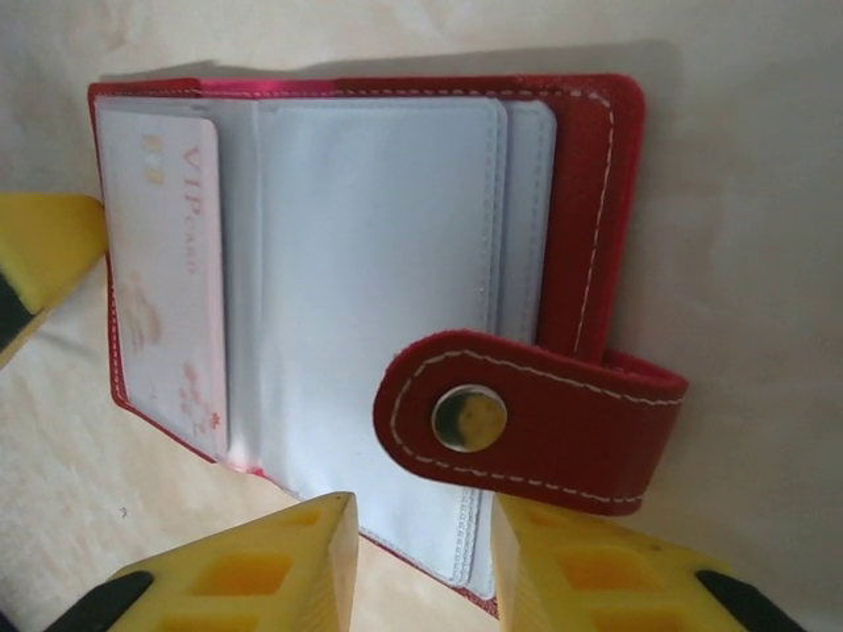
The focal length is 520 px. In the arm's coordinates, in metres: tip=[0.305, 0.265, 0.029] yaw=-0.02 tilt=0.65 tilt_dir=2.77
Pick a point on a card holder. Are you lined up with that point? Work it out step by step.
Card holder: pixel (507, 273)
Spot straight below the gripper: (454, 491)
Offset right in the image ~ 0.010 m
Offset up in the image ~ 0.043 m
Image right, in the arm's axes = (cos(yaw), sin(yaw)) = (cos(-0.02), sin(-0.02)) = (1.000, -0.020)
Image up, in the arm's axes = (-sin(yaw), cos(yaw)) = (0.020, 1.000)
Move = offset right * image right + offset up * image up = 0.010 * (1.000, -0.020) + 0.043 * (0.020, 1.000) = (0.011, 0.043) m
Target = tip + move = (0.305, 0.265) + (0.011, 0.043) = (0.316, 0.308) m
Distance to move = sqrt(0.011**2 + 0.043**2) = 0.044 m
Lined up (within 0.02 m)? 0.044 >= 0.02, so no
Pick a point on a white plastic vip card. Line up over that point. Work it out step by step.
White plastic vip card: pixel (160, 161)
Spot straight below the gripper: (454, 491)
Offset right in the image ~ -0.084 m
Offset up in the image ~ 0.064 m
Image right, in the arm's axes = (cos(yaw), sin(yaw)) = (cos(-0.02), sin(-0.02)) = (1.000, -0.020)
Image up, in the arm's axes = (-sin(yaw), cos(yaw)) = (0.020, 1.000)
Move = offset right * image right + offset up * image up = -0.084 * (1.000, -0.020) + 0.064 * (0.020, 1.000) = (-0.083, 0.066) m
Target = tip + move = (0.305, 0.265) + (-0.083, 0.066) = (0.222, 0.331) m
Distance to move = sqrt((-0.083)**2 + 0.066**2) = 0.106 m
Lined up to begin with (within 0.02 m)? 0.106 >= 0.02, so no
